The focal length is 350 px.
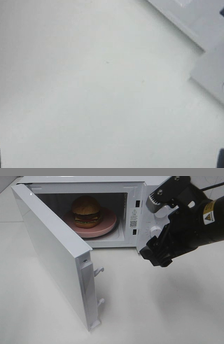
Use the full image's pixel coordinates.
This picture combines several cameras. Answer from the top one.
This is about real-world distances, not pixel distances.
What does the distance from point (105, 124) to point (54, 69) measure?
2.78 inches

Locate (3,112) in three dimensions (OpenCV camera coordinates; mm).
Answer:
(-94, 25, 307)

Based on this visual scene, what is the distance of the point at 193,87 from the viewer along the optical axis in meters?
0.350

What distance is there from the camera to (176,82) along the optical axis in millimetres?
347

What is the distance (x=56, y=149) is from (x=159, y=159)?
0.092 meters

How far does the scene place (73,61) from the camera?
0.335 metres

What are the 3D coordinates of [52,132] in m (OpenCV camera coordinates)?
(-0.052, 0.043, 0.307)

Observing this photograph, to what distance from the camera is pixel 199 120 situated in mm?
339

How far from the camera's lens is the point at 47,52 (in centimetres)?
33.5

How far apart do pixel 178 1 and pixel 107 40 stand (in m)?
0.080

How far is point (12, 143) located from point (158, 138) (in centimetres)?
12.9

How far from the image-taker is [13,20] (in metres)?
0.344

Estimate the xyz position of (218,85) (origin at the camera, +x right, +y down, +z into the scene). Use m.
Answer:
(0.099, 0.001, 0.328)

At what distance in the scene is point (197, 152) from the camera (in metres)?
0.325

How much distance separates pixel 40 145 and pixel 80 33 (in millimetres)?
116

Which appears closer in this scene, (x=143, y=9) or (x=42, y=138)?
(x=42, y=138)

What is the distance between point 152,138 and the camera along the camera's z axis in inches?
12.65

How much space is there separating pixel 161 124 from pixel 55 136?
0.322 feet

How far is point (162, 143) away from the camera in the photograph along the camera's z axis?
321 millimetres

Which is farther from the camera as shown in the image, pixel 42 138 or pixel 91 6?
pixel 91 6
